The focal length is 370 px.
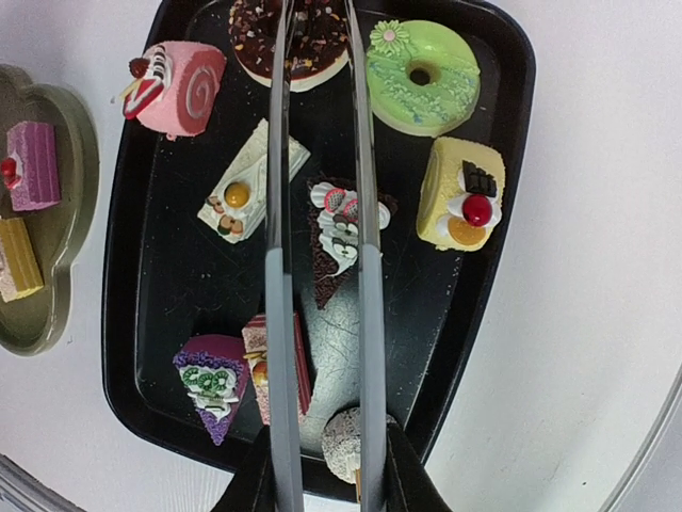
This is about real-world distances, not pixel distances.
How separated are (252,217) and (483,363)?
6.86 inches

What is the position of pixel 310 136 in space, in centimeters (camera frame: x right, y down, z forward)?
(-1.4, -7.3, 21.3)

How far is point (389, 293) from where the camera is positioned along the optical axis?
223 millimetres

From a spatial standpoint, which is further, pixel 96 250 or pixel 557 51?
pixel 96 250

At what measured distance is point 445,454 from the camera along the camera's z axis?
0.24 m

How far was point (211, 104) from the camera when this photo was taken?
0.695 ft

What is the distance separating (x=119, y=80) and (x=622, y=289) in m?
0.40

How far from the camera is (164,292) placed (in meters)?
0.24

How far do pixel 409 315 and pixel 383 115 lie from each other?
0.12 m

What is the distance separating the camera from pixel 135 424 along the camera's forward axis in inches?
9.31

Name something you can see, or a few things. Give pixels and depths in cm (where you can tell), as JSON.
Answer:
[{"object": "black tray", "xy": [171, 288], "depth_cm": 23.6}, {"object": "chocolate wedge", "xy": [341, 240], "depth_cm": 18.1}, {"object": "chocolate doughnut", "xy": [310, 37]}]

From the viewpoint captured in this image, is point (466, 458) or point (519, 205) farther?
point (466, 458)

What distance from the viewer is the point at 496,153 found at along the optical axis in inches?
6.77

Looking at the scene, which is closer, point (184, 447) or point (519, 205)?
point (519, 205)

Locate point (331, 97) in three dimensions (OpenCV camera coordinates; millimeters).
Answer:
(-1, -96, 208)

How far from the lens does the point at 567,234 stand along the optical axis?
0.679 ft

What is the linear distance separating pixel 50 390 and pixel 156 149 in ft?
0.86

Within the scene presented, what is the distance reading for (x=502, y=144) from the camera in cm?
19.4
